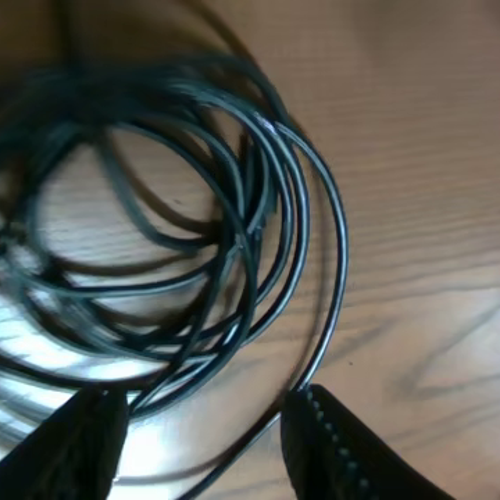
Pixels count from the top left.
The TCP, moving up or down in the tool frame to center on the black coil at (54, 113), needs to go 0.047 metres up.
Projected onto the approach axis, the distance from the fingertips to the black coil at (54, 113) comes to 0.087 metres.
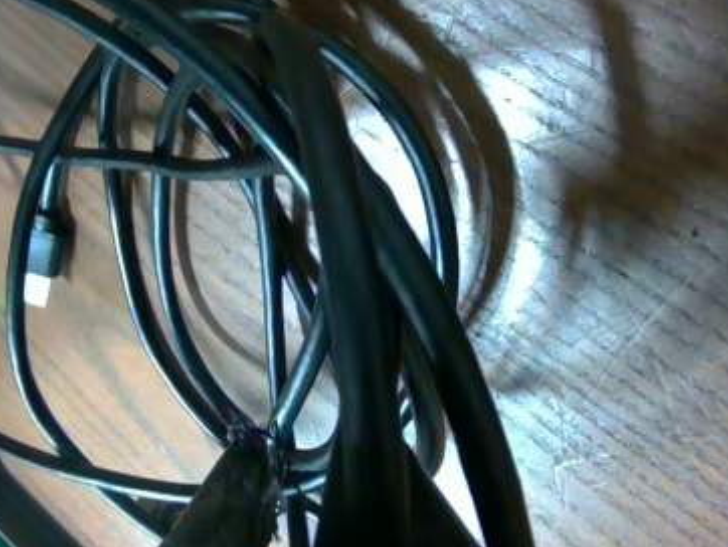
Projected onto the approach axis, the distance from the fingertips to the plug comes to 0.112 metres.
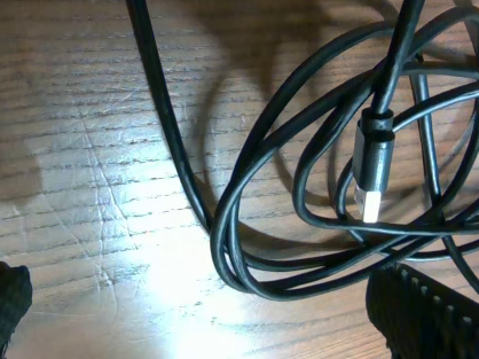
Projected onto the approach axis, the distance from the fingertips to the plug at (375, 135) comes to 0.019 metres.
